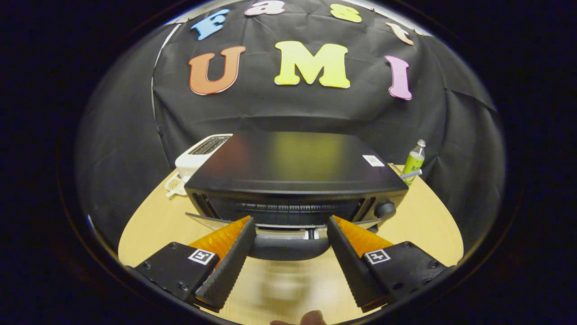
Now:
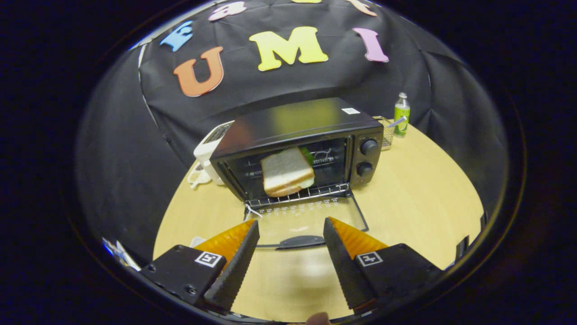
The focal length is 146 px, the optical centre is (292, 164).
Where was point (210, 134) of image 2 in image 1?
[201, 143]
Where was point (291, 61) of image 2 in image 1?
[310, 80]
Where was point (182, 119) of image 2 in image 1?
[180, 115]
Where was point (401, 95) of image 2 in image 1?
[420, 142]
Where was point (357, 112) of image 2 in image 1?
[380, 163]
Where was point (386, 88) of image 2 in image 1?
[400, 128]
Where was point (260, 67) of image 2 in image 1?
[276, 80]
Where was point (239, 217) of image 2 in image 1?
hidden
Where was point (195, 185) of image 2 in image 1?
[171, 194]
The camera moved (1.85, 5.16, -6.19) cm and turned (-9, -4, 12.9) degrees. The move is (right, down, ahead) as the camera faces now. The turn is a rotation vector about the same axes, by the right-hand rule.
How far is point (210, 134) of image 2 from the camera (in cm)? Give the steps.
Match in image 1: (201, 143)
Lens distortion: too large to triangulate
Depth ~ 42.0 cm
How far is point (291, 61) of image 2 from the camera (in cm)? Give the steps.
Match in image 1: (310, 80)
Lens distortion: too large to triangulate
Depth ~ 51.8 cm
